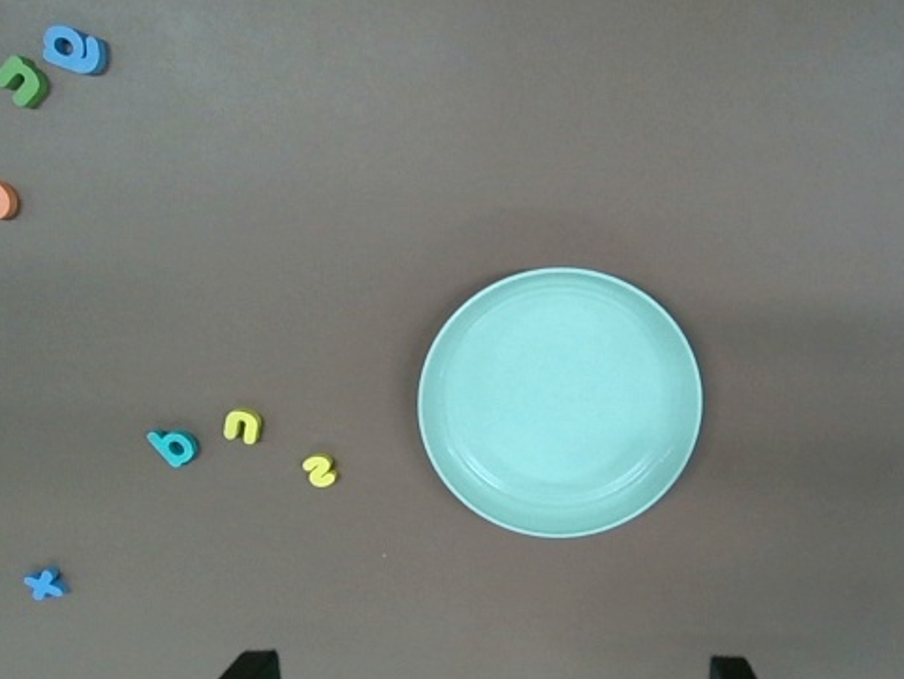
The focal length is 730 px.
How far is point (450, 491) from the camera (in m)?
0.56
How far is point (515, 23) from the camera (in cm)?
45.2
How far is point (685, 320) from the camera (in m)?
0.51
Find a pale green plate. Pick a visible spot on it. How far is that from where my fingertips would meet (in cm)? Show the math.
Where the fingertips would meet: at (501, 672), depth ≈ 16.4 cm
Pale green plate: at (562, 399), depth ≈ 52.9 cm
Ahead = object depth - fingertip depth = 52.9 - 16.4 = 36.5 cm
Right of the fingertips ≈ 2.0 cm
Down from the fingertips ≈ -6.5 cm
Distance = sqrt(ahead^2 + right^2 + down^2) = sqrt(36.5^2 + 2.0^2 + (-6.5)^2) = 37.1 cm
